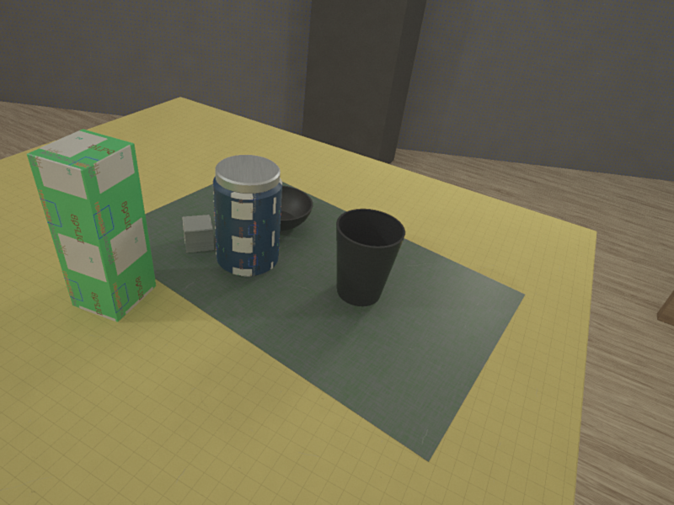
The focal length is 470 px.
**Ranking the box at [96, 220] and point [335, 28] by distance from the camera, which comes out farther?**
point [335, 28]

**Tell me the distance from the viewpoint to the jar at [247, 214].**
592 millimetres

**Please report the distance between the lens and the cup at [365, 261].**
579 millimetres

**Please compare point [426, 371] and the cube at [198, 233] and say which is nearer to the camera.**
point [426, 371]

**Tell me: point [264, 172] or point [656, 318], which is nearer the camera?**
point [264, 172]

**Tell me the distance from the viewpoint to point [290, 469].**
447 millimetres

**the depth at point [514, 361]?**
591 millimetres

